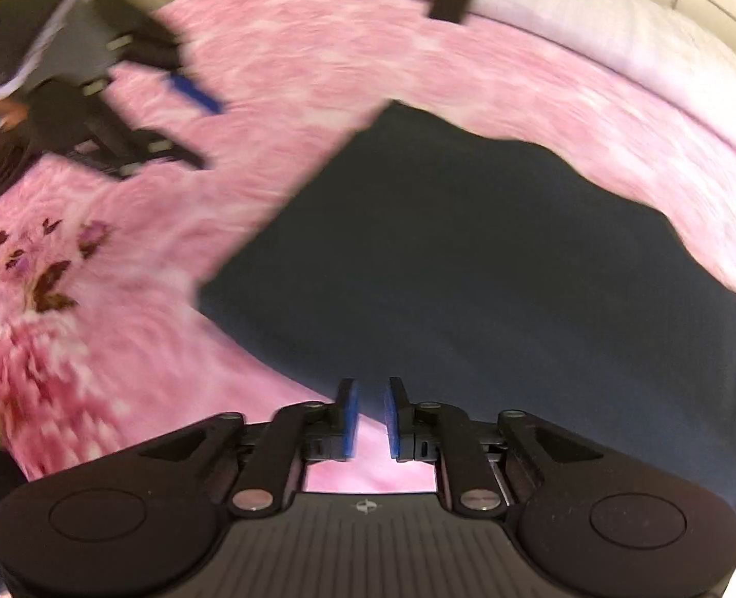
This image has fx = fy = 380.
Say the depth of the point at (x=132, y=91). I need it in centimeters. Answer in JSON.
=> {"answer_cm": 41.0}
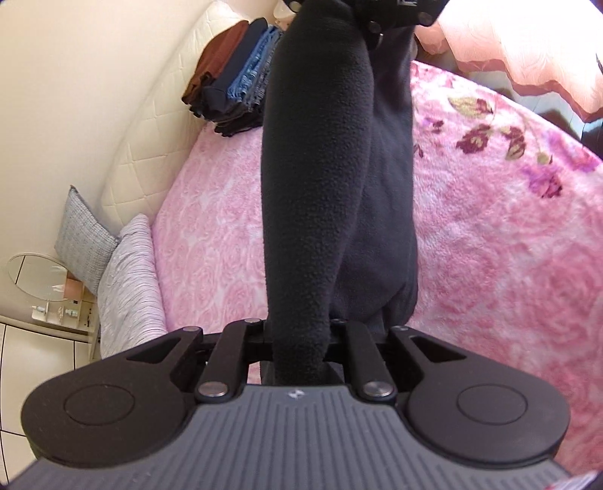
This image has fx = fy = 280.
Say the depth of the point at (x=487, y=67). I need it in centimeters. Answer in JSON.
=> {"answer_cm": 67.4}
